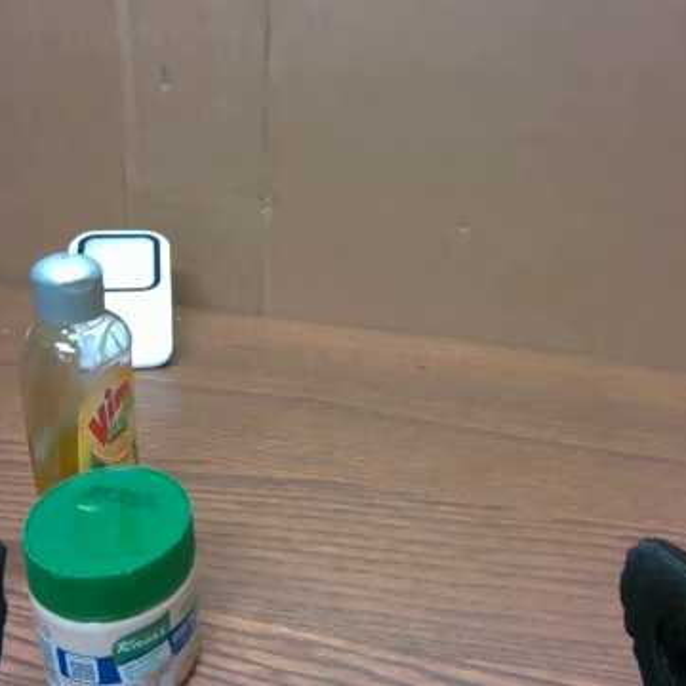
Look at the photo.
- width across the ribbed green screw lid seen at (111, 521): 2.4 in
